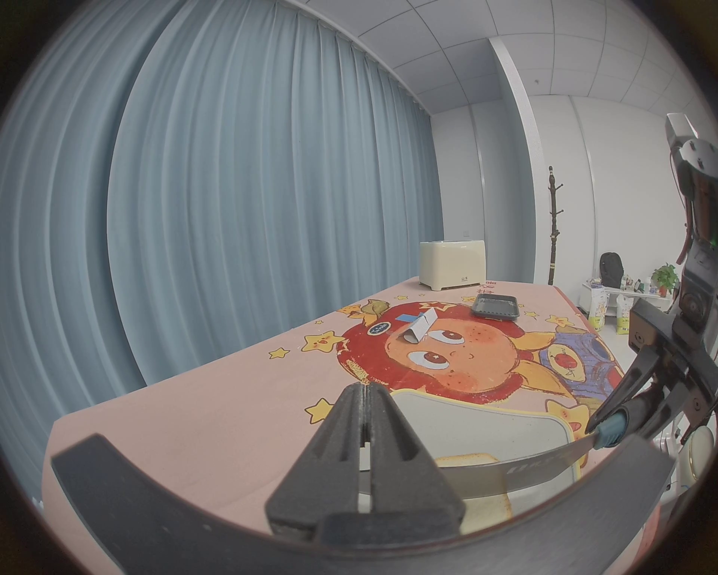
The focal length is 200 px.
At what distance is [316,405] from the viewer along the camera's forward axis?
0.648ft

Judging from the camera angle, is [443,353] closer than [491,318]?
Yes

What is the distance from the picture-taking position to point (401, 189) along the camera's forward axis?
170.2cm

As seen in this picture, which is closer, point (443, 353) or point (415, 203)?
point (443, 353)

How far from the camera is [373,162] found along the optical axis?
4.484 feet

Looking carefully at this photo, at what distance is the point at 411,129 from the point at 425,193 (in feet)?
2.569

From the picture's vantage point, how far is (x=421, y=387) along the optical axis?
0.212m

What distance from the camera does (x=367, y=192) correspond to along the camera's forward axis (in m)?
1.330

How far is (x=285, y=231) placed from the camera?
0.901m

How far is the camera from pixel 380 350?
30.3cm

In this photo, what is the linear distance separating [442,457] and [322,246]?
1070 mm

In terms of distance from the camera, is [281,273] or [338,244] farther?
[338,244]

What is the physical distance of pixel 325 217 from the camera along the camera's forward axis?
1.058 m

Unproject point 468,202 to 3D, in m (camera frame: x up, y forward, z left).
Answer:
(1.156, 2.381, -1.527)

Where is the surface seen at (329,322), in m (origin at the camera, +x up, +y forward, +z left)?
(-0.084, 0.435, 0.067)

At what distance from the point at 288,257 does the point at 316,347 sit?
69.5cm

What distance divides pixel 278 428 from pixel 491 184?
10.066ft
